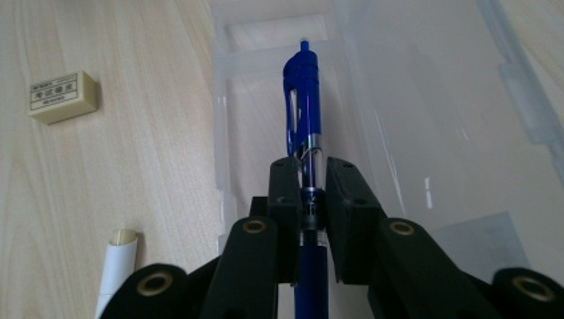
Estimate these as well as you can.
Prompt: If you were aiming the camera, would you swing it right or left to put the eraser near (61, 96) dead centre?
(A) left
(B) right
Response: (A)

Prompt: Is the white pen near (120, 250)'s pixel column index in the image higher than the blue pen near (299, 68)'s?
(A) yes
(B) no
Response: (B)

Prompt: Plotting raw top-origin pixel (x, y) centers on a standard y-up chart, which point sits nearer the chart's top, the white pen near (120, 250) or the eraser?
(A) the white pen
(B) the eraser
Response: (A)

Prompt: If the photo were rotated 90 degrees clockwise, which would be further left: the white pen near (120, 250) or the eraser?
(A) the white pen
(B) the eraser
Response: (A)

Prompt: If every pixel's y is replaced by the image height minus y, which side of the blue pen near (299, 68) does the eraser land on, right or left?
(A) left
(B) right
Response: (A)

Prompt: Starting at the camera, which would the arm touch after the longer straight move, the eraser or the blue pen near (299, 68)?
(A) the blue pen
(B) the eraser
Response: (B)

